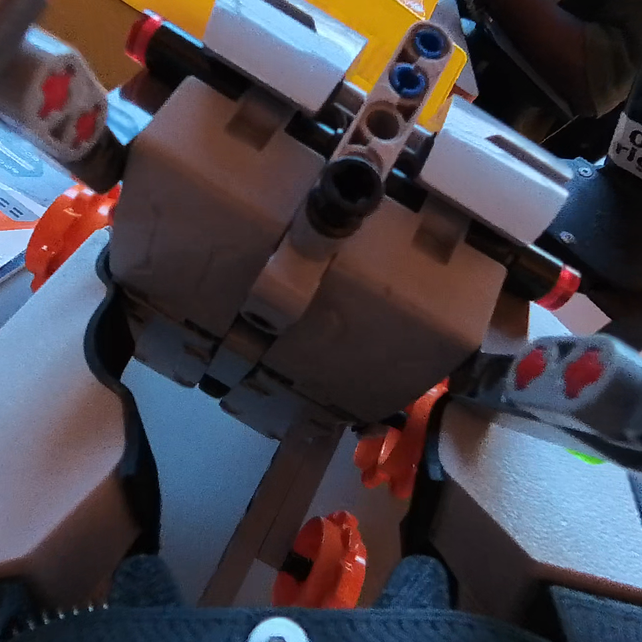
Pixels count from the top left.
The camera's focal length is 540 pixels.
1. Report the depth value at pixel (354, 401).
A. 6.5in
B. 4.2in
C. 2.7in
B
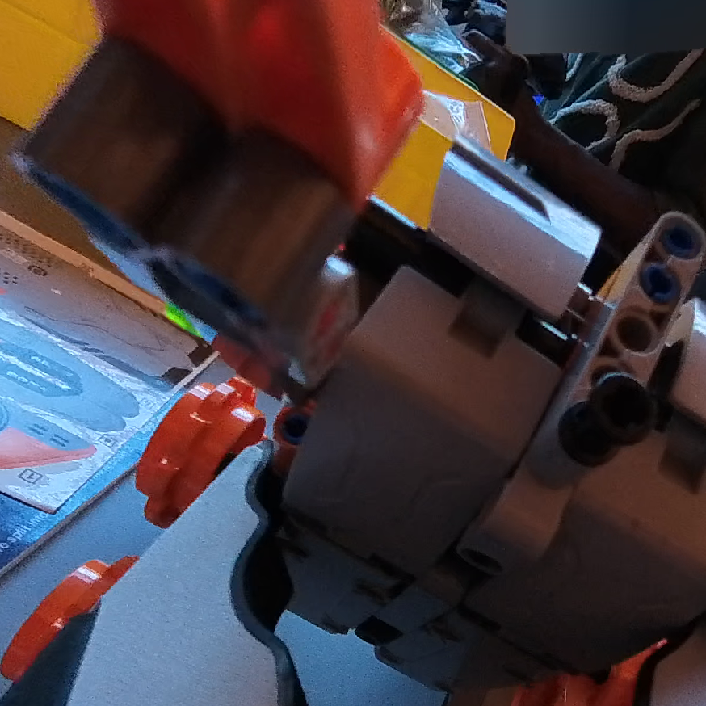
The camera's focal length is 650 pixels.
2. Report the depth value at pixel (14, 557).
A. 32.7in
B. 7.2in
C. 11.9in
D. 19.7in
B
